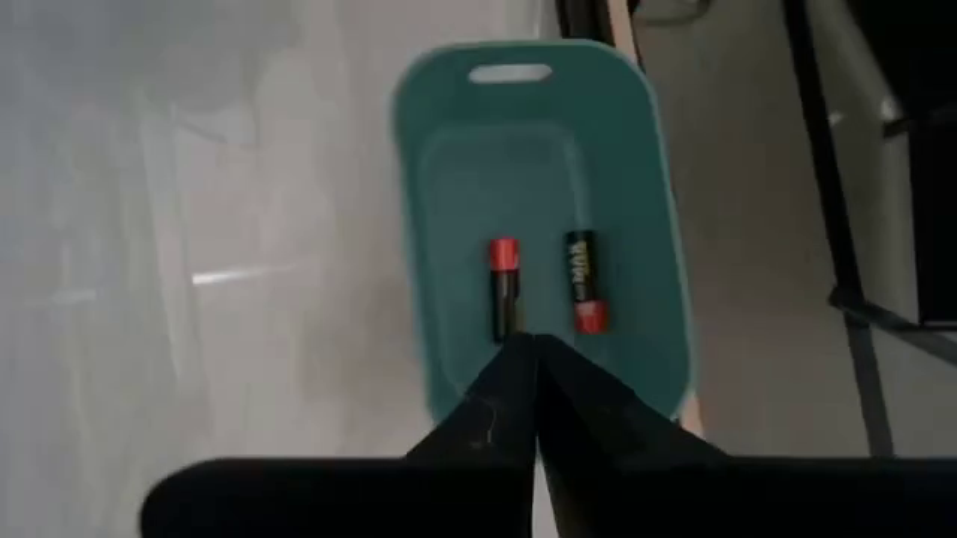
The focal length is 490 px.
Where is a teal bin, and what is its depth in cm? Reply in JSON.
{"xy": [530, 132], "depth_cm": 23.1}
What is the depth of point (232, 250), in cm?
21.3
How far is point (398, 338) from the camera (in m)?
0.223
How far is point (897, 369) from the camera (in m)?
1.207
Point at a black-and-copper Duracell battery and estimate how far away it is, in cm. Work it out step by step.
Position in the image: (589, 305)
Endpoints: (578, 230), (593, 334)
Apparent span = √((593 − 578)² + (334 − 230)²) = 105 px
Actual span ≈ 4.8 cm
Depth = focal length × actual span / apparent span = 490 × 4.8 / 105 = 22.4 cm
